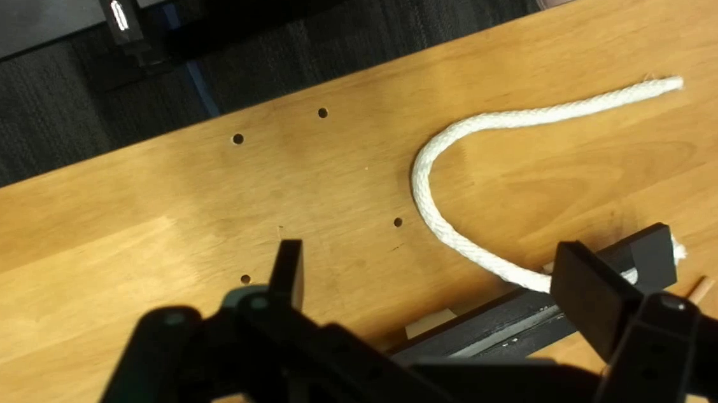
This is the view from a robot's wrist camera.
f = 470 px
Seen from the camera, which is farther off, the spot at (323, 4) or the spot at (442, 158)?
A. the spot at (323, 4) B. the spot at (442, 158)

A

Relative to the spot at (554, 377), how far back does the spot at (492, 314) sit?
A. 857 mm B. 577 mm C. 388 mm D. 261 mm

C

In this picture, how far from the camera is the spot at (445, 179)?
A. 226 mm B. 479 mm C. 107 mm

B

Compute the depth of the spot at (690, 297) in camera coordinates.
A. 902 mm B. 584 mm

B

how far apart the spot at (492, 314) and the spot at (445, 179)
A. 146 mm B. 97 mm C. 221 mm

A

How far is the spot at (323, 4) to the spot at (380, 175)?
A. 1415 mm B. 532 mm C. 868 mm

C

depth from camera for the spot at (380, 175)
A. 460 mm B. 734 mm

A

